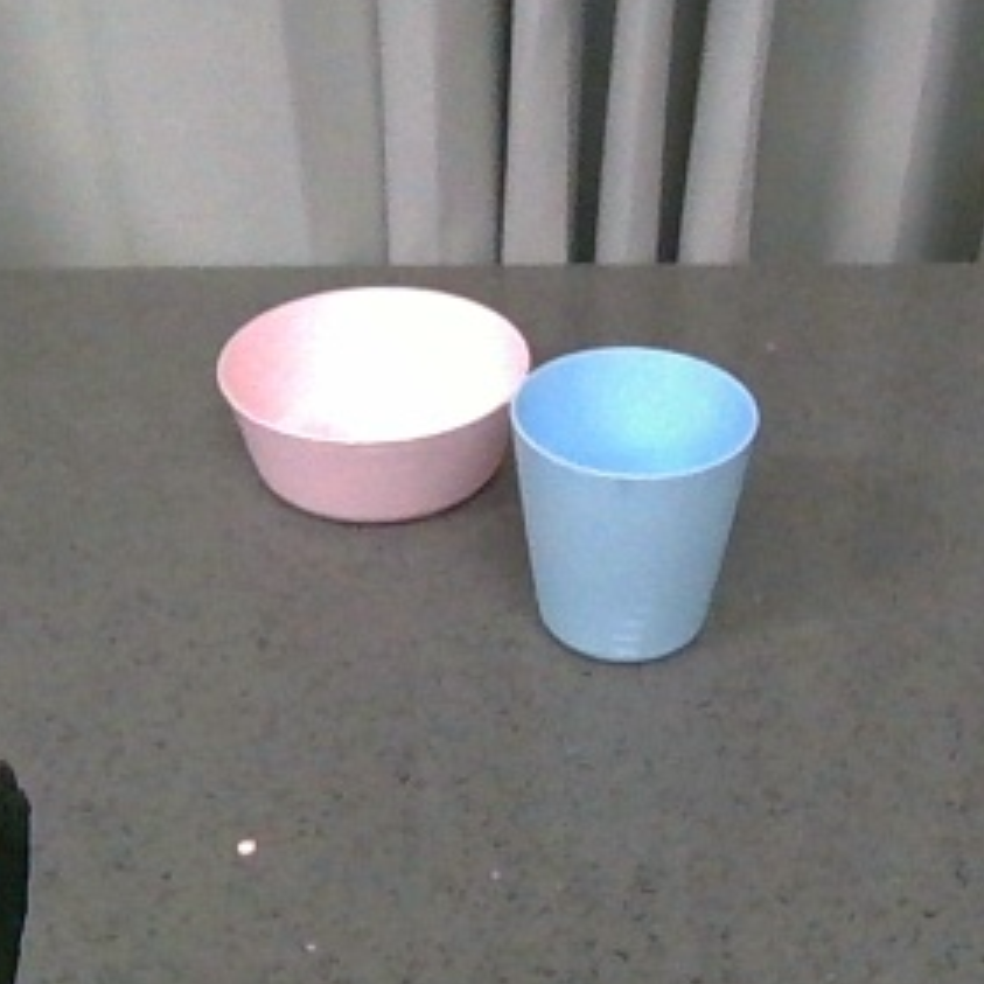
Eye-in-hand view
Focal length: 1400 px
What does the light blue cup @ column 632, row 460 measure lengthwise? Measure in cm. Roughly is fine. 10 cm
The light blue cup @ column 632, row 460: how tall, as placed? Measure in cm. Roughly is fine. 8 cm
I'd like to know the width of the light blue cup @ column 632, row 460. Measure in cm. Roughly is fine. 6 cm
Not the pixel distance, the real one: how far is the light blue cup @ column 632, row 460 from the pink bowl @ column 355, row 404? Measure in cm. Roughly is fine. 16 cm
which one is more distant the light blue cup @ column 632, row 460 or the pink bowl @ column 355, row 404 The pink bowl
